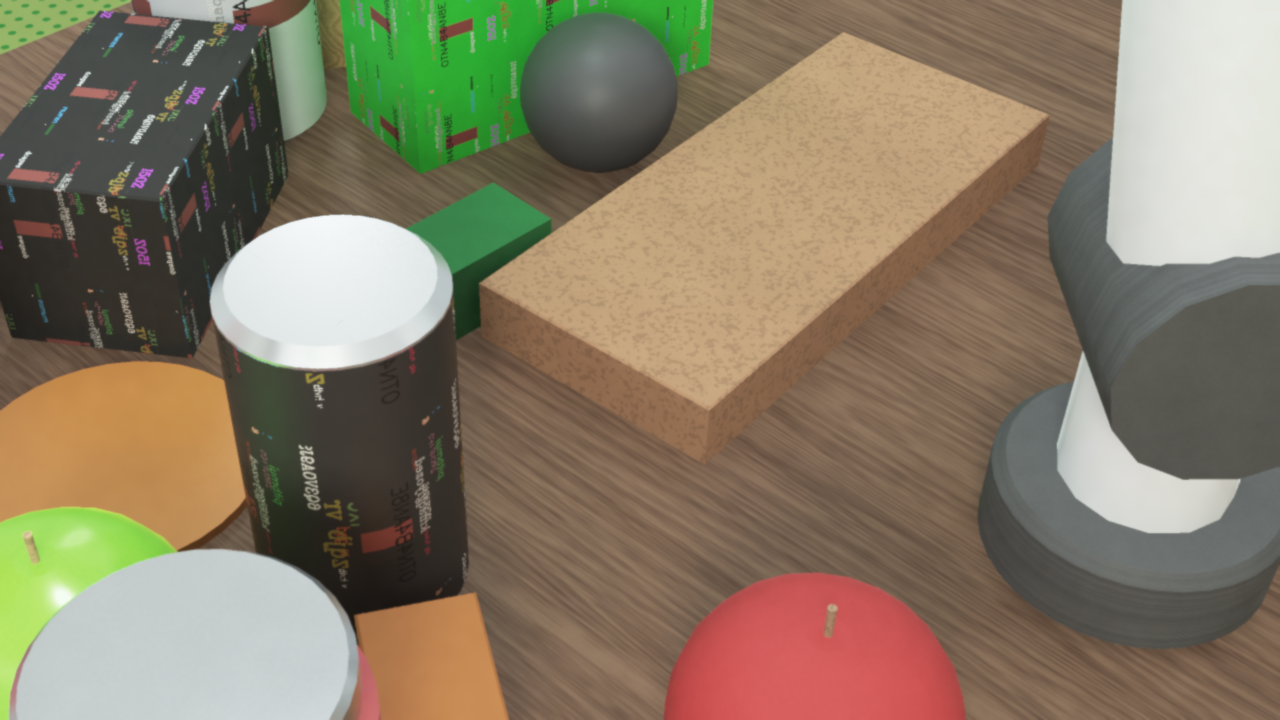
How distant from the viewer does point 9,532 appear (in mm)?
439

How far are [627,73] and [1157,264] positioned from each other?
0.27m

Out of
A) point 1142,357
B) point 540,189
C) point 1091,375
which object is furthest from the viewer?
point 540,189

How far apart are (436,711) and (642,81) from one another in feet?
1.00

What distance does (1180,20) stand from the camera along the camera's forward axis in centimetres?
39.3

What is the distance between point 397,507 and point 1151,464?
21.6 centimetres

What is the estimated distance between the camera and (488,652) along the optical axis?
1.509 feet

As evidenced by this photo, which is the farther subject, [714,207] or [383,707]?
[714,207]

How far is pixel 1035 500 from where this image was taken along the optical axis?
1.677 ft

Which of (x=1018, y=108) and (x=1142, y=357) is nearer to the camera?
(x=1142, y=357)

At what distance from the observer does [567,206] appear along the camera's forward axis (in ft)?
2.24

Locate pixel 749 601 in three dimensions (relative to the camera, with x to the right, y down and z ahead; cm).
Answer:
(2.9, 6.4, 43.3)

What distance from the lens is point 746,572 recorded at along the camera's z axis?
20.92 inches

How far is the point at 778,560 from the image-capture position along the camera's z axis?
53.6 centimetres

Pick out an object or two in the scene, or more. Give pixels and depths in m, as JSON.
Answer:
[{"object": "coaster", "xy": [126, 449], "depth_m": 0.560}]

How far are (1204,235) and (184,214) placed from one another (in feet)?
1.13

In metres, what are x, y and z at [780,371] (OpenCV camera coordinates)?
(0.051, 0.004, 0.585)

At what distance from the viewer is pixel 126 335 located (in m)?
0.60
